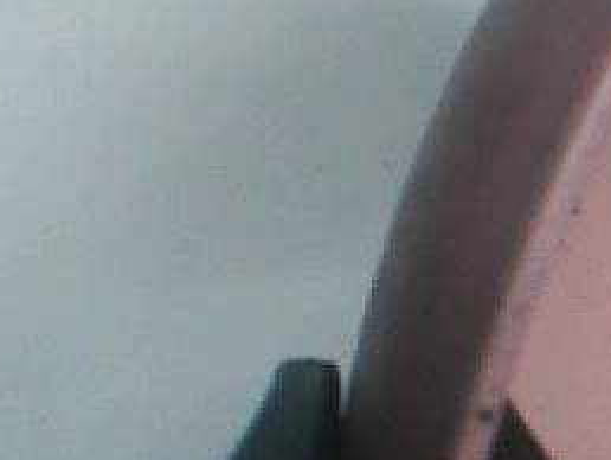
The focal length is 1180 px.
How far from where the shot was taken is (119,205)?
0.918 ft

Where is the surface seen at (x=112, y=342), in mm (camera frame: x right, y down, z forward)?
(-45, 26, 287)

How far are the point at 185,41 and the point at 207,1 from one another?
0.011m

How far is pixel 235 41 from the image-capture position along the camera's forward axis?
0.944 feet

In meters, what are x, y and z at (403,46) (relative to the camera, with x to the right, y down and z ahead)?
(0.027, -0.050, 0.316)

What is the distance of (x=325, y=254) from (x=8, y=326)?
0.086 meters

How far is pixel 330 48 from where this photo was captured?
0.995 ft

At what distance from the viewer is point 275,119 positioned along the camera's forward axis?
299 mm

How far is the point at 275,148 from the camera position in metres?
0.301

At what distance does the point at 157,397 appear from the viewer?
297 mm

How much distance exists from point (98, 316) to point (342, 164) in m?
0.075

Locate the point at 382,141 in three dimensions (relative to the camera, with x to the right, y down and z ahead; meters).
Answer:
(0.021, -0.024, 0.319)

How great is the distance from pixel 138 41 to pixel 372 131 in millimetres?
73

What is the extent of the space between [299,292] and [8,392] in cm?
7.9

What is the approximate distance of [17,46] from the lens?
0.856 ft

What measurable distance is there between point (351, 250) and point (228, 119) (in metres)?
0.055

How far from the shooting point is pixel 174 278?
0.959 ft

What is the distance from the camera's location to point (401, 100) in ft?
1.050
